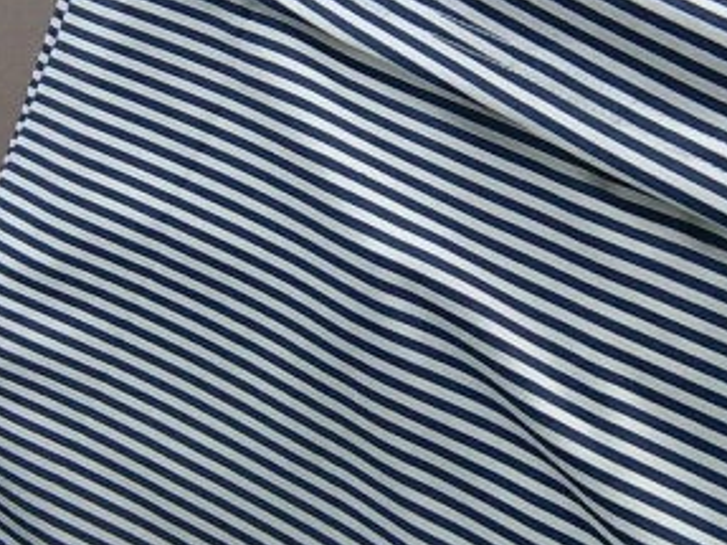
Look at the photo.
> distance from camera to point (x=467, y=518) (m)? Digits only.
0.327
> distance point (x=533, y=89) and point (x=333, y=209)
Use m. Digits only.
0.070
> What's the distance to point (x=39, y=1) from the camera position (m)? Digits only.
0.409
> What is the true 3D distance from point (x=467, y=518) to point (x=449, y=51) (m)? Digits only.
0.131
